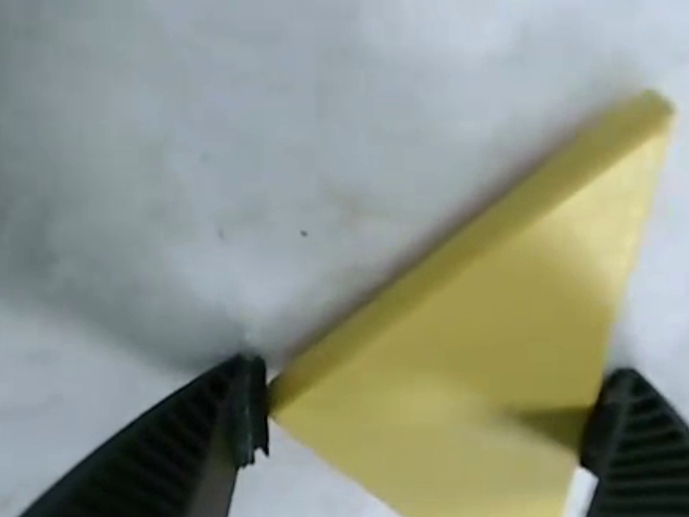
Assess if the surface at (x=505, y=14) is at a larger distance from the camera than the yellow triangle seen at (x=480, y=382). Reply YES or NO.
NO.
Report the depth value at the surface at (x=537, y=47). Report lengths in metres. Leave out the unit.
0.100
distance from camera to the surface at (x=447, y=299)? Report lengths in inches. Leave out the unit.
4.5
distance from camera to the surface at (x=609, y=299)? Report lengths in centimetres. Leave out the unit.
11.5
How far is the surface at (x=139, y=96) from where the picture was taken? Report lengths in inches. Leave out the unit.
4.1
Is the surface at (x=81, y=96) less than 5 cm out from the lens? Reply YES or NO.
NO.
